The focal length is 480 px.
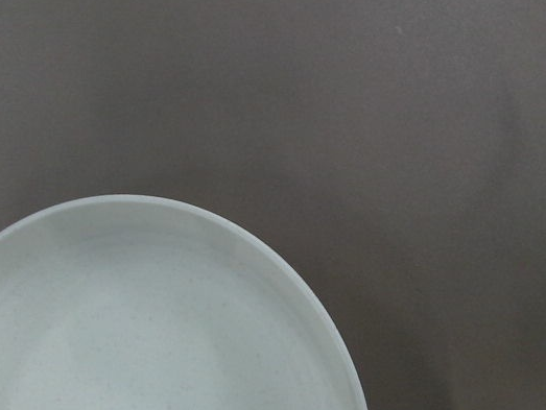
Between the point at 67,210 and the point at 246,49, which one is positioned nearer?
the point at 67,210

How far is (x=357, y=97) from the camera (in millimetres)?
207

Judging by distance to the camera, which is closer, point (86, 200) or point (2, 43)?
point (86, 200)

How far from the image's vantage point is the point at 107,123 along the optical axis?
230 millimetres

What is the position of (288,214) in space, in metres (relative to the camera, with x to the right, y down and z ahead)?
(0.007, 0.004, 0.206)

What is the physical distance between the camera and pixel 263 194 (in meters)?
0.210

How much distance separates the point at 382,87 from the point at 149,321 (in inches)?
5.57

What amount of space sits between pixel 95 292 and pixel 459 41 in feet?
0.623

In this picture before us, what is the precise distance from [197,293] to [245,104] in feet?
0.280

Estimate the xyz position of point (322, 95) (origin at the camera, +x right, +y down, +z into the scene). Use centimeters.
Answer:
(2.1, -4.8, 21.0)

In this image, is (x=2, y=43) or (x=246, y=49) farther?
(x=2, y=43)

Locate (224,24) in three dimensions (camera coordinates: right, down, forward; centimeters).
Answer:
(-2.2, -8.3, 22.5)

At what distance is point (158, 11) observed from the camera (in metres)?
0.233

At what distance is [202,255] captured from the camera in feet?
0.657

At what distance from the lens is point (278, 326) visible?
192 mm

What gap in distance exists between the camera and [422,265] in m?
0.192

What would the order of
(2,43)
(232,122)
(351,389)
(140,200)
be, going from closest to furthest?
(351,389), (140,200), (232,122), (2,43)

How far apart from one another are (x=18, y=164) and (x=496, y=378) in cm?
23.1

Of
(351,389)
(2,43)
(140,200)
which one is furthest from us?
(2,43)

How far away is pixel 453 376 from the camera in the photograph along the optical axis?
18.4cm

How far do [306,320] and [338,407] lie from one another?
3.5cm

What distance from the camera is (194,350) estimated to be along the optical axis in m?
0.203

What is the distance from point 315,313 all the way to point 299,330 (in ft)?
0.057
